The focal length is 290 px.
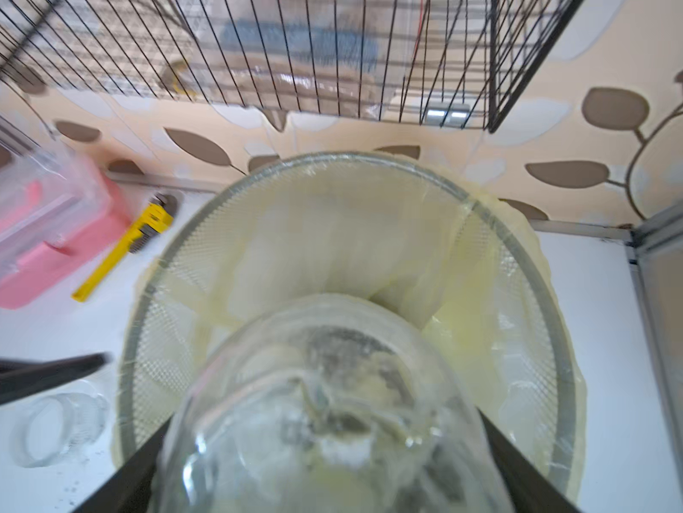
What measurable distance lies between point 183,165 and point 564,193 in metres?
0.669

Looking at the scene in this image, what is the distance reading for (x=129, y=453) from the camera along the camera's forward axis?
6.13 inches

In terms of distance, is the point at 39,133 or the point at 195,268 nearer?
the point at 195,268

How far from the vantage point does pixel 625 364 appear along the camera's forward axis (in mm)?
414

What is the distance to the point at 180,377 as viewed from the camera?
7.80 inches

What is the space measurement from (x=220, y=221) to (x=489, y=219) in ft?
0.641

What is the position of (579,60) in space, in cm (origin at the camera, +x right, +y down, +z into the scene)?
(24.3, -18.8, 30.8)

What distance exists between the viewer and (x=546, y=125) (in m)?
0.367

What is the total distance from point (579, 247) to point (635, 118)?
0.196 meters

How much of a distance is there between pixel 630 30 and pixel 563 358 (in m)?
0.314

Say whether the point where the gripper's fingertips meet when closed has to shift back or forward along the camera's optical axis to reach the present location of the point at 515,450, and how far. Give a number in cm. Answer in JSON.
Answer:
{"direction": "back", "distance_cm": 1.9}

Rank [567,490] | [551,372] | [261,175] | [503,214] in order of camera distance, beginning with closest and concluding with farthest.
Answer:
[567,490] → [551,372] → [503,214] → [261,175]

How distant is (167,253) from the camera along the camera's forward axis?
0.200 m

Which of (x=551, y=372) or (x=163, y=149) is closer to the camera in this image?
(x=551, y=372)

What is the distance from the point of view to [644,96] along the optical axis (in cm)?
32.8

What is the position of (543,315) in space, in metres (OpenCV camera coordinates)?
(0.115, 0.031, 0.173)

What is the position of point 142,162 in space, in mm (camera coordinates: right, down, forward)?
(-421, -185, 573)

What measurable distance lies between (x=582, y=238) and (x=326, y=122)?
44.3 centimetres

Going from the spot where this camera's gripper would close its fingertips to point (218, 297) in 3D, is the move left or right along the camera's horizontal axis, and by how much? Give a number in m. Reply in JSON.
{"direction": "left", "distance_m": 0.100}

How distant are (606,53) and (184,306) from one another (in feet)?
1.482

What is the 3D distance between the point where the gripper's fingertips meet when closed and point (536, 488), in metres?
0.056

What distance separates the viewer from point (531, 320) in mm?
177

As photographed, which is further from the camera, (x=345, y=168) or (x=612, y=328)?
(x=612, y=328)

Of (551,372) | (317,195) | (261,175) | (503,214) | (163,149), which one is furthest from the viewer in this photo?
(163,149)

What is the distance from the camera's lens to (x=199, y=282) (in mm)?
218

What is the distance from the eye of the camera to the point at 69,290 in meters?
0.494

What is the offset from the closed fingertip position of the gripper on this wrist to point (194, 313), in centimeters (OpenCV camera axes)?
(-10.9, -0.8, 12.0)
